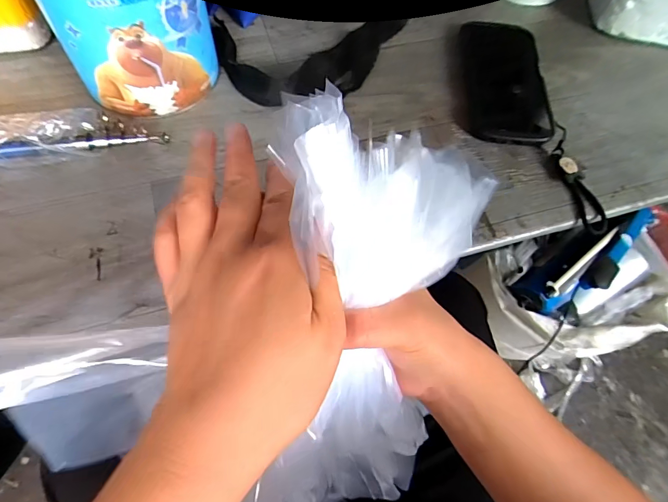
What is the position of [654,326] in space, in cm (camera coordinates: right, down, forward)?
(53.2, 12.6, 66.4)

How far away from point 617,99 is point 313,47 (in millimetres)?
328

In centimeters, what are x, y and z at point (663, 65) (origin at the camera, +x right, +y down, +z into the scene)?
(36.8, -20.7, 44.7)

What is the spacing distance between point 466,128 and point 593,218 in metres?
0.14

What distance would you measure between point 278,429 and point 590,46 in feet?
1.76

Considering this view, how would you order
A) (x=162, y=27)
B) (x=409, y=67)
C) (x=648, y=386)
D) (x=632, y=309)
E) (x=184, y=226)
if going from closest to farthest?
(x=184, y=226) → (x=162, y=27) → (x=409, y=67) → (x=632, y=309) → (x=648, y=386)

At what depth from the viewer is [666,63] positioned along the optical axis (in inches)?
17.65

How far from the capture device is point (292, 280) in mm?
164

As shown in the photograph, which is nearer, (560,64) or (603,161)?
(603,161)

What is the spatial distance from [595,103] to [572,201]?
0.14 metres

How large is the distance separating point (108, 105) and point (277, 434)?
346mm

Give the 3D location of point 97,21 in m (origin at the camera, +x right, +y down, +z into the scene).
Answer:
(-0.171, -0.165, 0.289)

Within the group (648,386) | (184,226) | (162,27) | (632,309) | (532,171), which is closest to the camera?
(184,226)

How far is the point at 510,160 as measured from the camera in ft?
1.24

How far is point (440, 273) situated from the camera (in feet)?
0.64

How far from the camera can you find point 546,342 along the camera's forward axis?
0.73m

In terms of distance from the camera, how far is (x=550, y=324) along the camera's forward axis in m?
0.72

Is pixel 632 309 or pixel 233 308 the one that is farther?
pixel 632 309

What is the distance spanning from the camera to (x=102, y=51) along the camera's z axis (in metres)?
0.31

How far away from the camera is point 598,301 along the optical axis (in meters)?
0.72

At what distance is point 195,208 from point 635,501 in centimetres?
32.1

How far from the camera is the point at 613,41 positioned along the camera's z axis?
47.1 cm

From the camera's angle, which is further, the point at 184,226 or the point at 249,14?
the point at 249,14
